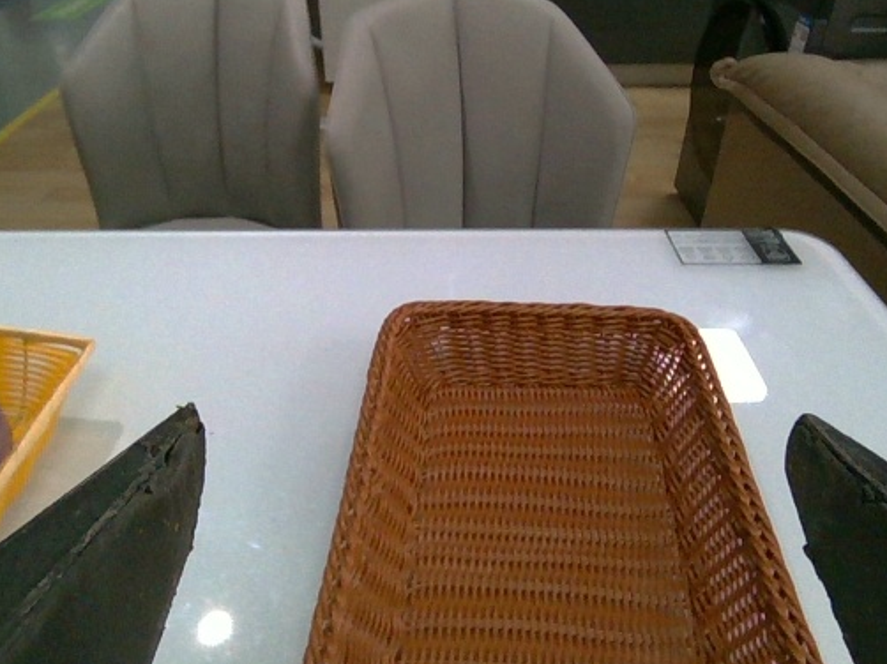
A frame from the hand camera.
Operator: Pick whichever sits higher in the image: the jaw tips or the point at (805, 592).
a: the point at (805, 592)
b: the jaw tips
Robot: b
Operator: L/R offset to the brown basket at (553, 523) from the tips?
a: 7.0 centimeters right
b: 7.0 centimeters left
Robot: a
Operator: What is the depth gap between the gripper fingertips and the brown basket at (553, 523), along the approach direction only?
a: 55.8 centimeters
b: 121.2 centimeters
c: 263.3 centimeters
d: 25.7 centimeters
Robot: d
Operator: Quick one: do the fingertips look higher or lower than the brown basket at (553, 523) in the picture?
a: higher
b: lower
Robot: a
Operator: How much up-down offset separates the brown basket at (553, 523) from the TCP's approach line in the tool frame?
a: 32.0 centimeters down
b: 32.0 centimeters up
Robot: a
